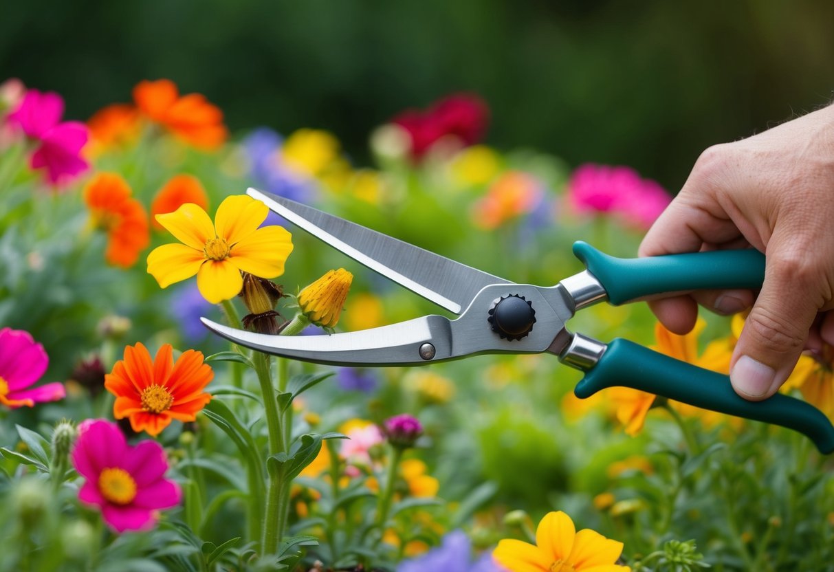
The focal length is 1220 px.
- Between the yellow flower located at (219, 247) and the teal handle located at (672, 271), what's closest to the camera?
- It's the yellow flower.
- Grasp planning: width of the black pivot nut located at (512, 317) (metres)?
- 0.019 m, roughly.
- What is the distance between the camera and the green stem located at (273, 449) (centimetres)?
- The camera is 45.8 cm from the green stem located at (273, 449).
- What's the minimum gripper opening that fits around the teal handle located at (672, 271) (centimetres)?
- Close to 1.6 cm.
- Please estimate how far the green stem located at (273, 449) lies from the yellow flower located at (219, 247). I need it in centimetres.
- Approximately 7.9 cm.
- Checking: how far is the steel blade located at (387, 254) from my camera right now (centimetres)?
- Approximately 50.0 cm.
